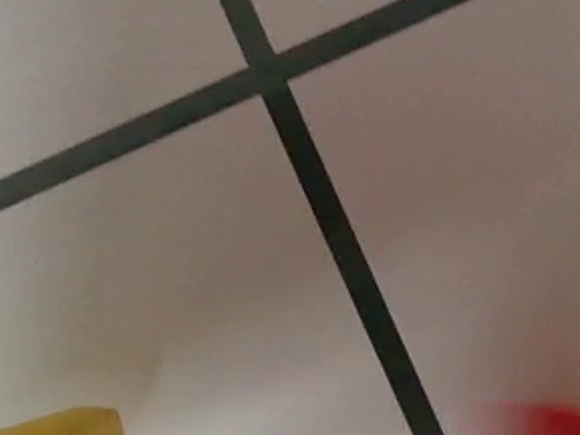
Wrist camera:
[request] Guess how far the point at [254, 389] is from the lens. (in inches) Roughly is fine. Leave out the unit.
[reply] 4
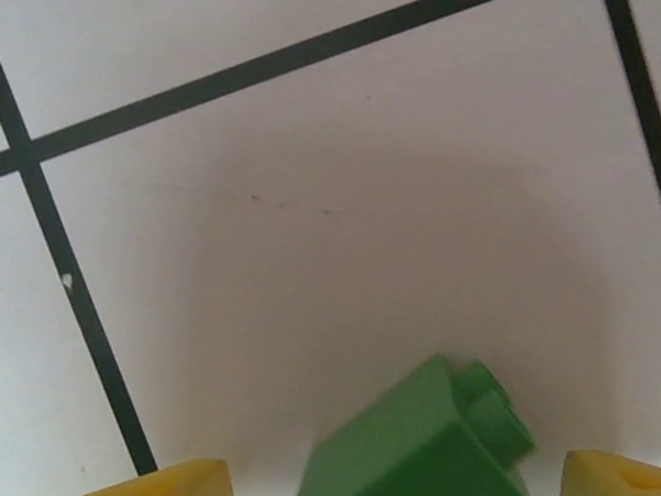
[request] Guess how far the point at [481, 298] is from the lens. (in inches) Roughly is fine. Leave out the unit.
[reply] 4
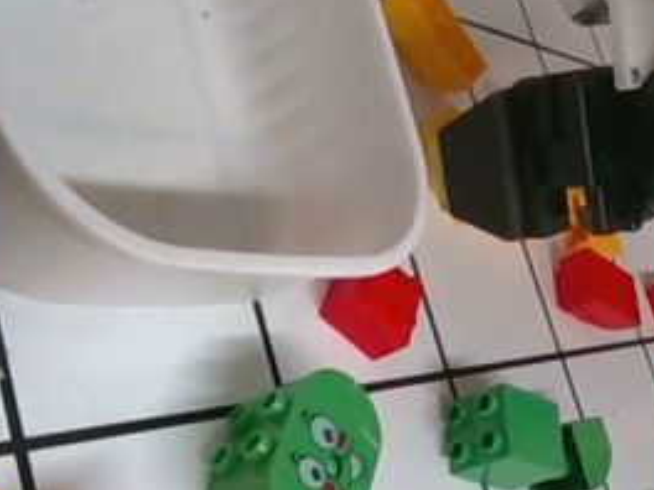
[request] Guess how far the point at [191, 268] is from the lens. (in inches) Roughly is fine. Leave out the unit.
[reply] 10
